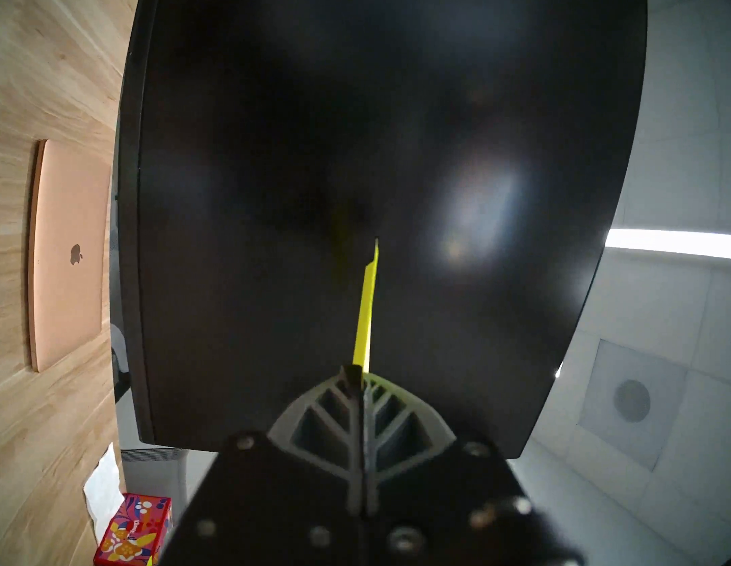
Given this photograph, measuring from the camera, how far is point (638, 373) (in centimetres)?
155.0

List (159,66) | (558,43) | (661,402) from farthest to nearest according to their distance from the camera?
1. (661,402)
2. (558,43)
3. (159,66)

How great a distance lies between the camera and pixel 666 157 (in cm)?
154.3

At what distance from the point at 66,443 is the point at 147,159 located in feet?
1.779

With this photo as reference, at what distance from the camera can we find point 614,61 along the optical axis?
20.4 cm

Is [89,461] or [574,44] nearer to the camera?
[574,44]

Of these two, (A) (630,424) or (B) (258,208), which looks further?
(A) (630,424)

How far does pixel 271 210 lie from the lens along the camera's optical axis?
0.209 metres

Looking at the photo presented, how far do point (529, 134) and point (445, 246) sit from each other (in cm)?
9.6

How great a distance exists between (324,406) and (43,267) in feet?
1.573

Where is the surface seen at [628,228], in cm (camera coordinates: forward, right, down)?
(169.4, 148.7, -30.9)

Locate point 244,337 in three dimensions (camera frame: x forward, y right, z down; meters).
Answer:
(0.232, -0.087, 0.039)

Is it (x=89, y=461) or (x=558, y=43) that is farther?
(x=89, y=461)

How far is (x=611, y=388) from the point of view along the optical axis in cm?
168.0

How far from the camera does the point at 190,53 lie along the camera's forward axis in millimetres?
171

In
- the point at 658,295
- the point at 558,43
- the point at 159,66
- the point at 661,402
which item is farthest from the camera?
the point at 658,295

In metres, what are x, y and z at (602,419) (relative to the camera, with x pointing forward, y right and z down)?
(1.699, 1.367, 0.783)

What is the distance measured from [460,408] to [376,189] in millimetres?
201

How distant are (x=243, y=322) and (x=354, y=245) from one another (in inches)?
3.76

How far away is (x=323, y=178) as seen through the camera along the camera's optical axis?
20.8cm

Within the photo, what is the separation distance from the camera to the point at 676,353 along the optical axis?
54.12 inches

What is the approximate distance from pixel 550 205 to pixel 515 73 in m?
0.095

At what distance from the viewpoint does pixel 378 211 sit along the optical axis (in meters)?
0.220
